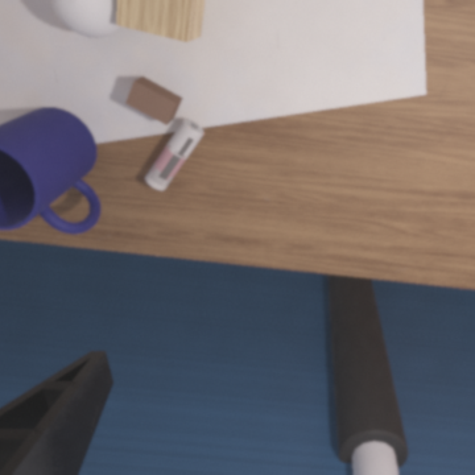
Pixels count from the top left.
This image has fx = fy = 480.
Tell me the sideways distance I'd have to cover to line up with the block near (153,100). Use m.
Answer: left: 0.137 metres
In this picture, the mug near (4,182) is left of the gripper or right?
Answer: left
To grab the battery near (174,155), do I steer left or right?
Answer: left
What left/right and up/down correction puts point (418,46) dead ahead of the jaws? Use m.
Answer: right: 0.090 metres; up: 0.039 metres
tool tip to point (401,177), distance please
Use m.
Answer: around 0.365 metres
Measure the gap from the fingertips to point (474,124). Use m.
Answer: around 0.379 metres
